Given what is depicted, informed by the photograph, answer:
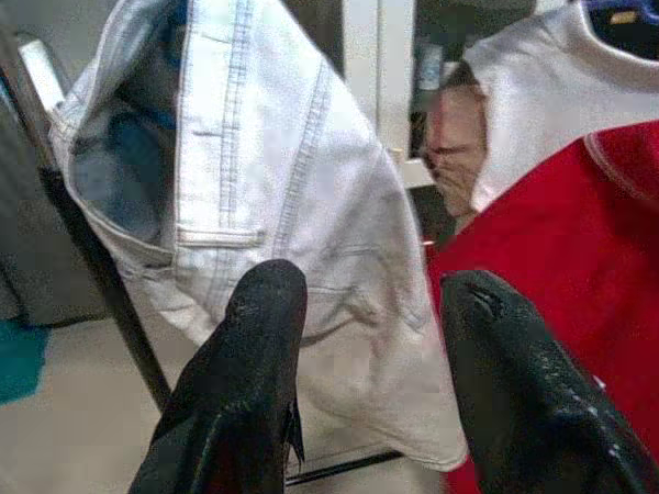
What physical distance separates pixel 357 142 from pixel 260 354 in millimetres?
198

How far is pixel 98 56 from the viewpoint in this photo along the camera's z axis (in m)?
0.274

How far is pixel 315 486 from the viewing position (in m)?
0.847

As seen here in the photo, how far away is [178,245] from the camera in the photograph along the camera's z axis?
26.7 centimetres

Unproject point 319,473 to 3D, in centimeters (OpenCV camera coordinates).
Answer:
(-2.0, 44.1, 86.3)

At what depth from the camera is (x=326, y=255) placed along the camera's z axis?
0.293 meters

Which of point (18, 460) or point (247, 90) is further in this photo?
point (18, 460)

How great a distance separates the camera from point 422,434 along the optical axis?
40.6 cm

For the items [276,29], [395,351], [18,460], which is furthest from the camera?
[18,460]

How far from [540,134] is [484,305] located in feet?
1.476

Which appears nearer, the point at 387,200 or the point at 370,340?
the point at 387,200

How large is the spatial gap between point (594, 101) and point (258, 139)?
356 millimetres

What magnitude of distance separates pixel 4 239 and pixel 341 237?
3.181ft

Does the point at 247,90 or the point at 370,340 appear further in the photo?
the point at 370,340

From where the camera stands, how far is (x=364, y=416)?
436mm

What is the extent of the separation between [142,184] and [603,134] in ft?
1.185

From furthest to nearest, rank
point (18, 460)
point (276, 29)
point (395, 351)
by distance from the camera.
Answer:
1. point (18, 460)
2. point (395, 351)
3. point (276, 29)

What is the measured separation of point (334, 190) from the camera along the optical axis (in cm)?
26.3

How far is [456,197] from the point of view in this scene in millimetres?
569

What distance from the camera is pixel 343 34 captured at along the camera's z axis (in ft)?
2.371

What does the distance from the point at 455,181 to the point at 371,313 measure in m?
0.267

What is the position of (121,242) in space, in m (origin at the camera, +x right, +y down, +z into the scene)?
(-0.151, -0.004, 0.327)

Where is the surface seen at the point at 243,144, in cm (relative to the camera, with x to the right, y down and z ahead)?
(-4.8, -5.7, 25.0)
